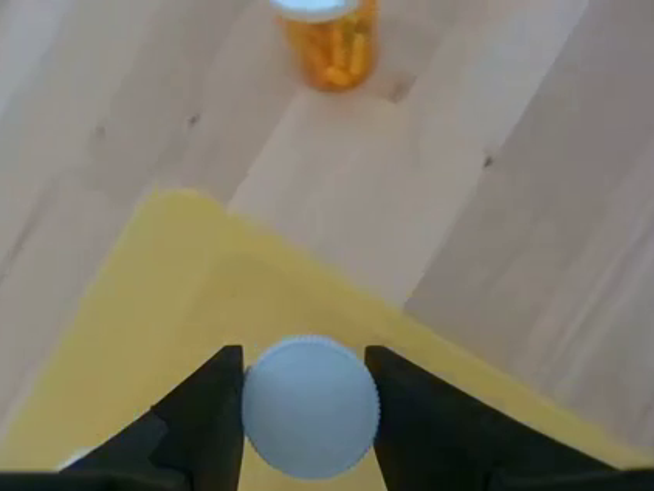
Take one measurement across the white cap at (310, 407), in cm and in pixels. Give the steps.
Physical size ≈ 2.6 cm
Endpoints: (310, 336), (310, 479)
Apparent size = 479 - 336 = 143 px
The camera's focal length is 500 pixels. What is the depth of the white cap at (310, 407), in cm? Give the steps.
Distance = focal length * physical size / apparent size = 500 * 2.6 / 143 = 9.1 cm
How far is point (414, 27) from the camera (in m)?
0.23
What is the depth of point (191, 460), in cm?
6.1
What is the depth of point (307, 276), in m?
0.17
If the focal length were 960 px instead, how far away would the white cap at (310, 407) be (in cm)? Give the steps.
Distance = focal length * physical size / apparent size = 960 * 2.6 / 143 = 17.5 cm
